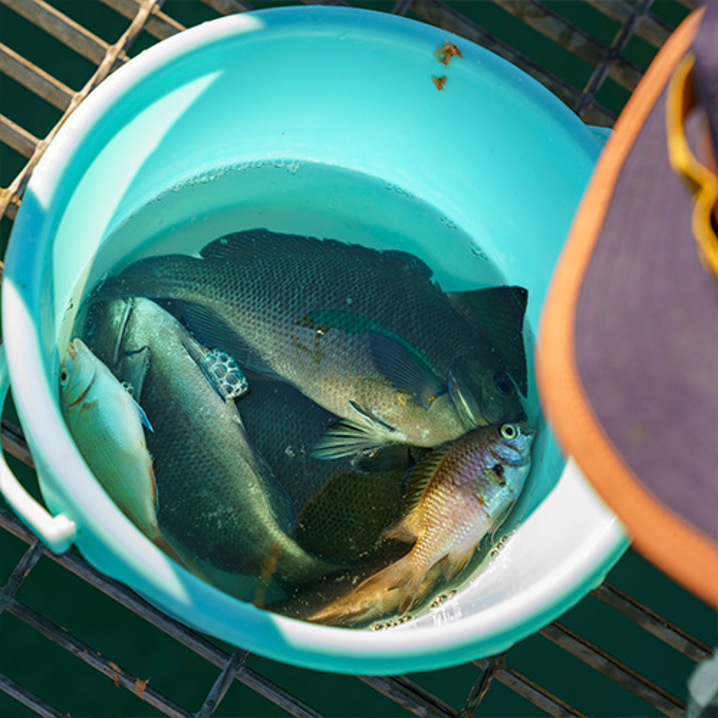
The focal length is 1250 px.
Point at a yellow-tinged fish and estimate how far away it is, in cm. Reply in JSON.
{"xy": [443, 519], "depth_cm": 57.9}
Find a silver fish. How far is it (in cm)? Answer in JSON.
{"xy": [200, 454], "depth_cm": 58.3}
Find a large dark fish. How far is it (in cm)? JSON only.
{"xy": [349, 333], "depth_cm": 61.2}
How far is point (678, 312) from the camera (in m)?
0.411
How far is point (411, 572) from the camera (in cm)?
57.5
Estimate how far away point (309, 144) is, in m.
0.628
